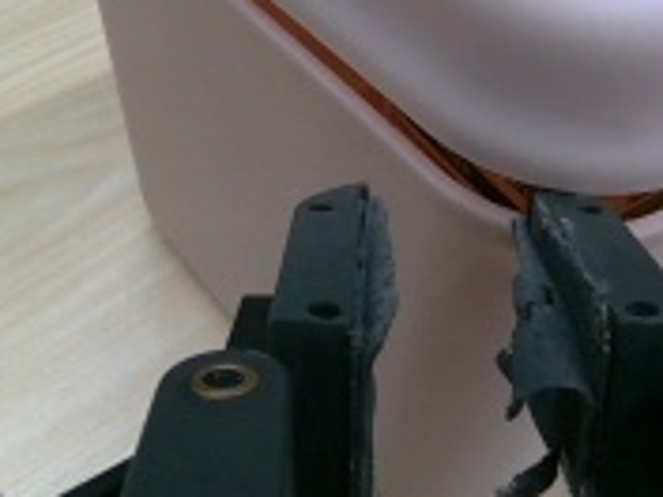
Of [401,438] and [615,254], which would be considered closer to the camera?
[615,254]

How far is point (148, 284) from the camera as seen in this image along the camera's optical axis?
0.817ft

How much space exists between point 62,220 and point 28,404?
6.4 centimetres

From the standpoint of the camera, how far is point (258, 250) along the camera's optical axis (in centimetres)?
19.4

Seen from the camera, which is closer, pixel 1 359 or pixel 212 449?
pixel 212 449

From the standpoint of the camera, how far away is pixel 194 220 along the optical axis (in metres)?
0.223

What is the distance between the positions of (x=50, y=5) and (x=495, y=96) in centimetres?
28.7

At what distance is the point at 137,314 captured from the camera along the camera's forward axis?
0.243m

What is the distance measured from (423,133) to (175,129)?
108 mm

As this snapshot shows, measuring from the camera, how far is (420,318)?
13.2 centimetres

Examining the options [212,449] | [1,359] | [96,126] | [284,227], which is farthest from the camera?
[96,126]

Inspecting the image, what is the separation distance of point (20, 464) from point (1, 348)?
3.7 centimetres

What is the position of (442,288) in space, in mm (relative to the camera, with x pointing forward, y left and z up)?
(118, -16, -6)

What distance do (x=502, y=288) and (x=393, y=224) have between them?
0.019 m

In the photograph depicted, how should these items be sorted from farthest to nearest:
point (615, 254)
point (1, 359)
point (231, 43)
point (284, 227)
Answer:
point (1, 359) → point (284, 227) → point (231, 43) → point (615, 254)

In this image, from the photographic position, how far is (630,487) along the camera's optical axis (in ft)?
0.257

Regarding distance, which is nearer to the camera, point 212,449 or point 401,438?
point 212,449

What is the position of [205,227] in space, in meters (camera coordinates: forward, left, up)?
(0.218, 0.033, 0.006)

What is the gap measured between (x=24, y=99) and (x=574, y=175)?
9.86 inches

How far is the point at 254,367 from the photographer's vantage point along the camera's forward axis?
73mm

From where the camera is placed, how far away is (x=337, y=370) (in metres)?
0.077

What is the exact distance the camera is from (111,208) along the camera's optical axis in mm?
267

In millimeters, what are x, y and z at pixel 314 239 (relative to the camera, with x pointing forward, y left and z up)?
(91, 2, 1)
